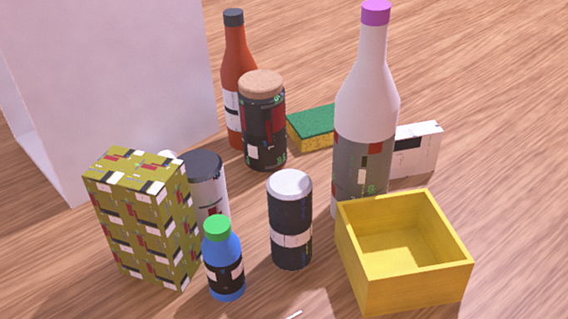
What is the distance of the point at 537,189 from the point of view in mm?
719

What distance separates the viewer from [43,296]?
59.0 cm

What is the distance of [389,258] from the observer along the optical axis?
2.042 ft

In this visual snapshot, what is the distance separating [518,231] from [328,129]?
1.027 feet

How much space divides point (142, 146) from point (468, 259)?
0.50m

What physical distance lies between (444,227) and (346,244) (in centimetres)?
11.6

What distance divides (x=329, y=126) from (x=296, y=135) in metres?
0.06

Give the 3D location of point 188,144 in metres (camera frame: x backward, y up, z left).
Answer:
(-0.821, 0.027, 0.166)

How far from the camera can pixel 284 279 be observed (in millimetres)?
603

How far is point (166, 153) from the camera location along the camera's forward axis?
74.4 centimetres

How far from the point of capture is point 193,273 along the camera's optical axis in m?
0.61

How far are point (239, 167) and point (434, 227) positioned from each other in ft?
1.05

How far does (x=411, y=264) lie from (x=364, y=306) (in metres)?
0.10

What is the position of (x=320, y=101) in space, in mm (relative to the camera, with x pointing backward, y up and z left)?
(-925, 112, -70)

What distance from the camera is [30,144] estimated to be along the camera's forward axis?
2.708 feet

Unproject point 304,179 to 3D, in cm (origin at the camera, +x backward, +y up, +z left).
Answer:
(-54.8, -2.3, -2.3)

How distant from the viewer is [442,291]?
0.55 metres

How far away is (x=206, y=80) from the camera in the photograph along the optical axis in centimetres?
78.6
